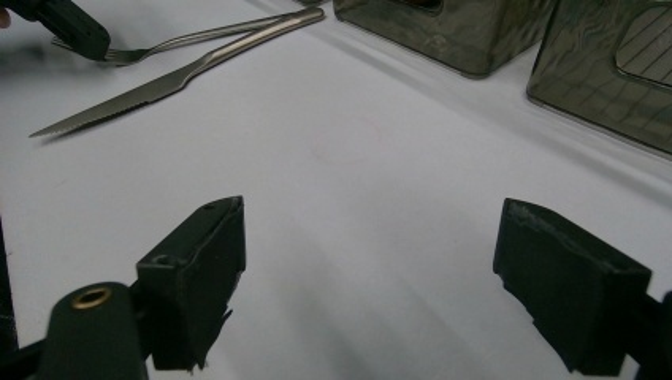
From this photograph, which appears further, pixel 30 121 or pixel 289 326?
pixel 30 121

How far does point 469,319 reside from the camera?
0.121 metres

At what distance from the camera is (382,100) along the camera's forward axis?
21.0cm

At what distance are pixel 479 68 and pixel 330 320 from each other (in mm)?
172

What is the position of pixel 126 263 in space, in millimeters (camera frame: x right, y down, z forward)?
(-94, 33, 154)

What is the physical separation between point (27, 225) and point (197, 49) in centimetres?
17.8

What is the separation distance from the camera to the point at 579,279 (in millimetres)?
69

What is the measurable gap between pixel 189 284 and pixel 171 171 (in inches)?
5.68

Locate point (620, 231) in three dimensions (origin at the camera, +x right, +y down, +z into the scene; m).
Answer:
(0.112, 0.017, 0.134)

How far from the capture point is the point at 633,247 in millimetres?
129

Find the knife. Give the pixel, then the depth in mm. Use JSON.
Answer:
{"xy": [160, 87], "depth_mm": 243}

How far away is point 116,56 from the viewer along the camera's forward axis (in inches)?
11.08

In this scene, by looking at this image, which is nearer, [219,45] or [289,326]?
[289,326]

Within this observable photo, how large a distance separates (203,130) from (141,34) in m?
0.181

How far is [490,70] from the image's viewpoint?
0.212 metres

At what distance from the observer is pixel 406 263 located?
0.451 ft

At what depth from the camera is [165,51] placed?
290 millimetres
